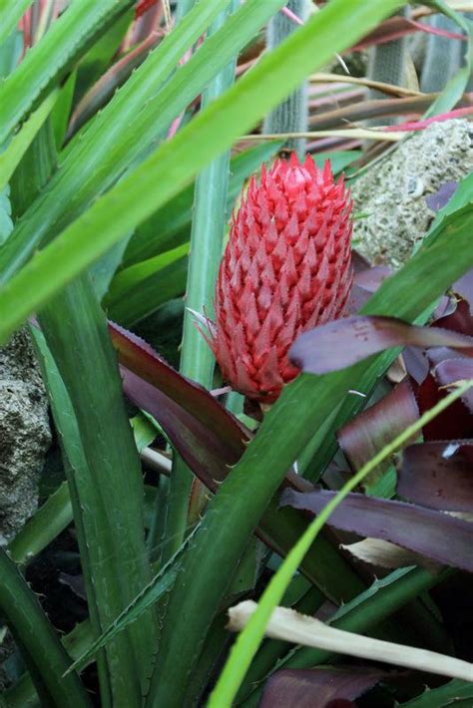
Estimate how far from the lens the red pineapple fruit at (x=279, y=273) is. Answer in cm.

Close to 66.1 centimeters.

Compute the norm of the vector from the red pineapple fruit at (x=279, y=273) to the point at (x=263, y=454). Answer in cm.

Straight line: 11.6 centimeters.

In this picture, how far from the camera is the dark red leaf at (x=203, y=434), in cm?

Approximately 64.8 centimeters.

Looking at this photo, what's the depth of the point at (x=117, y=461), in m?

It's roughly 0.642 meters from the lens.

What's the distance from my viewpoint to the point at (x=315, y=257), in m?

Around 0.660 meters.

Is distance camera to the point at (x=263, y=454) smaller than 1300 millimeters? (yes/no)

yes

